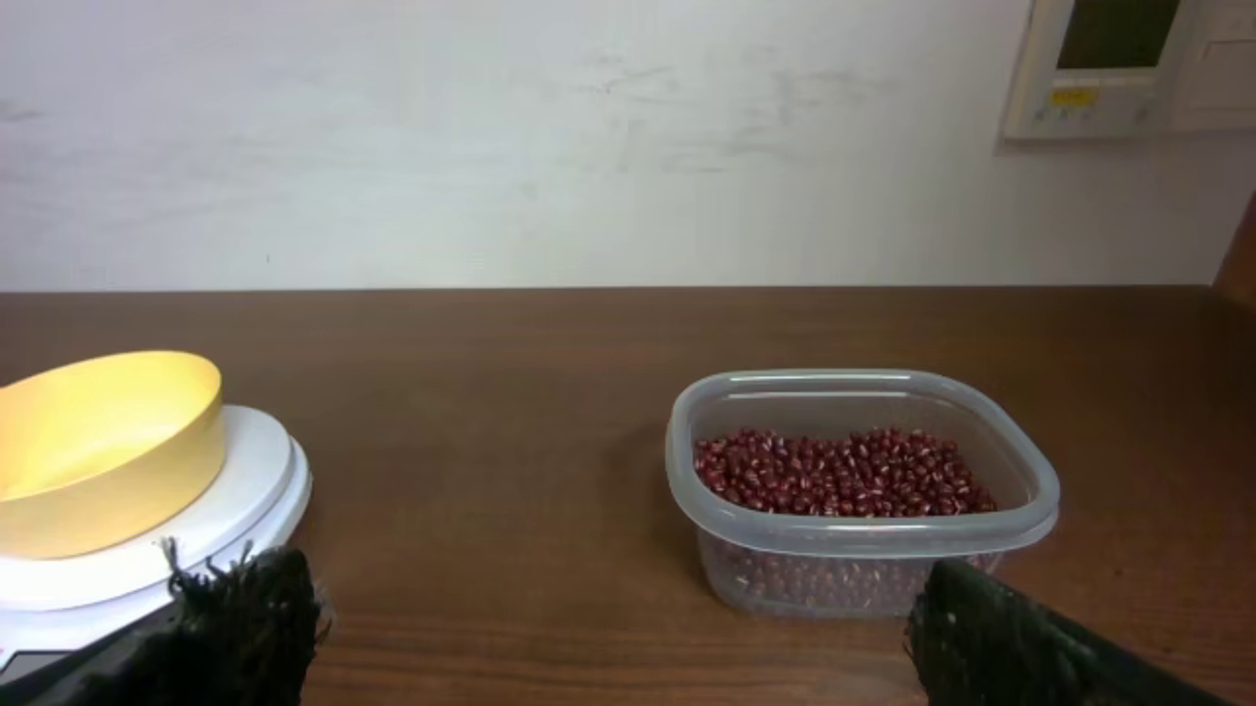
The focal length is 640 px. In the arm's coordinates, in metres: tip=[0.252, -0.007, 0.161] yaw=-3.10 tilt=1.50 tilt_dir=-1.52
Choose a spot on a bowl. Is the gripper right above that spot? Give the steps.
Bowl: pixel (110, 422)
Going straight down, the gripper lands: below the picture
Gap right in the picture ≈ -0.285 m
Gap up in the picture ≈ 0.214 m
Picture right, in the arm's axes = (cos(yaw), sin(yaw)) = (cos(-3.10), sin(-3.10)) = (-0.999, -0.042)
Picture up, in the arm's axes = (-sin(yaw), cos(yaw)) = (0.042, -0.999)
Move = gap right × picture right + gap up × picture up = -0.285 × (-0.999, -0.042) + 0.214 × (0.042, -0.999) = (0.294, -0.202) m
New position = tip + move = (0.252, -0.007) + (0.294, -0.202) = (0.546, -0.209) m
Length of the move = √(0.294² + (-0.202)²) = 0.357 m
Lined up (within 0.02 m)? 0.357 ≥ 0.02, so no
